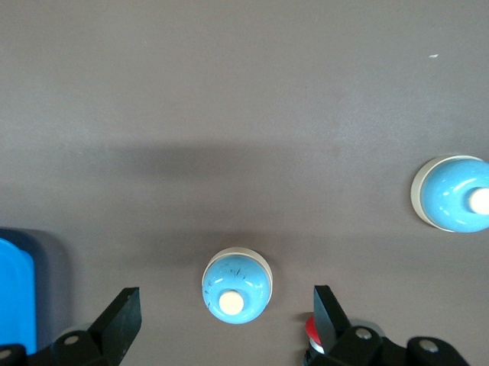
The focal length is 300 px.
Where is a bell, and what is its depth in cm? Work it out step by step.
Position in the image: (235, 287)
Edges: (237, 247), (237, 324)
Span in the image = 324 − 247 = 77 px
Actual span ≈ 6.4 cm
Distance from the camera = focal length × actual span ÷ span in the image = 300 × 6.4 ÷ 77 = 24.9 cm
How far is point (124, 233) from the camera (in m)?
0.282
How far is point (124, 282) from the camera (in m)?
0.288
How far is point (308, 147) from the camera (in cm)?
25.6
